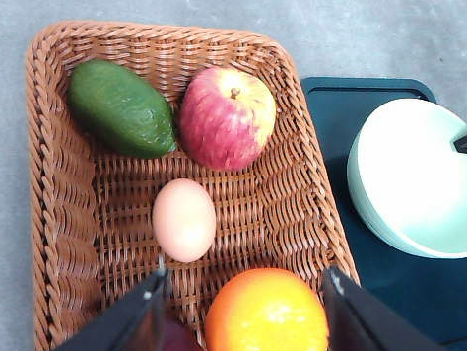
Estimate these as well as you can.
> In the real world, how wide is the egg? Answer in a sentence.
I'd say 0.043 m.
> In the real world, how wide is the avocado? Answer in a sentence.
I'd say 0.054 m.
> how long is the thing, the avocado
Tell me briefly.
About 0.085 m, I think.
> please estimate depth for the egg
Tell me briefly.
Roughly 0.297 m.
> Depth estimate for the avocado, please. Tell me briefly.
0.301 m, roughly.
